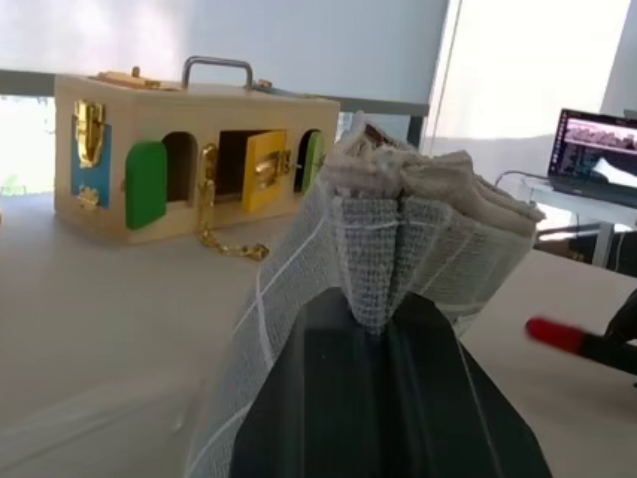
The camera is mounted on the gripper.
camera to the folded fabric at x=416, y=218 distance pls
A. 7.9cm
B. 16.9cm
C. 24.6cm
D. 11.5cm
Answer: A.
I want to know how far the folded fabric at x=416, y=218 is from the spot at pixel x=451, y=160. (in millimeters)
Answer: 14mm
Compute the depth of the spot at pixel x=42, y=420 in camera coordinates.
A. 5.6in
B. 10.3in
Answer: B.
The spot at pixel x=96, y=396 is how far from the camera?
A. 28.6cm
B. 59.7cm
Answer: A.
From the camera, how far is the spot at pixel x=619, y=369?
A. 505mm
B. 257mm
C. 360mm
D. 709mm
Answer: C.
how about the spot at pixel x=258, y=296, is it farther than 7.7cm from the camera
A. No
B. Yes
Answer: B.
